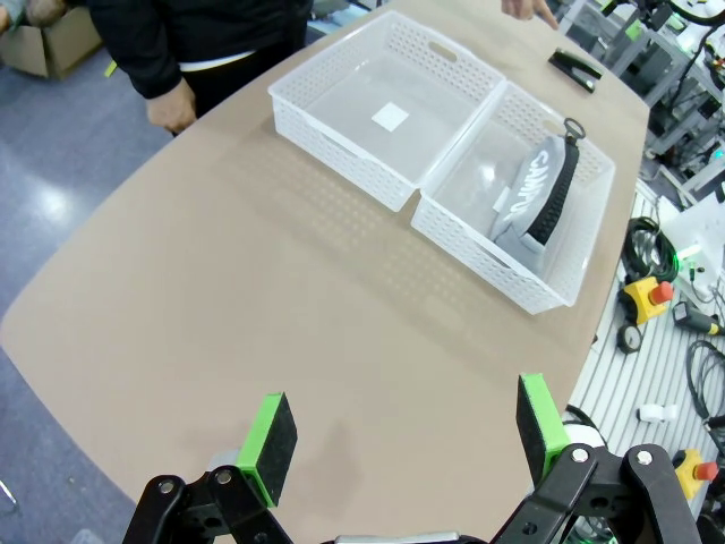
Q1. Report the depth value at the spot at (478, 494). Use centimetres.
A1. 39.3cm

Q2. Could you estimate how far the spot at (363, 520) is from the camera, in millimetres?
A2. 361mm

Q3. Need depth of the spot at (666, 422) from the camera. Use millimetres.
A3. 630mm

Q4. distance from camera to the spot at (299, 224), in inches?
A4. 18.3in

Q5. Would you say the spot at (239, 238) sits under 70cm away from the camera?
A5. yes

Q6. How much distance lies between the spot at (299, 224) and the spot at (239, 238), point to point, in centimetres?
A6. 7.1cm

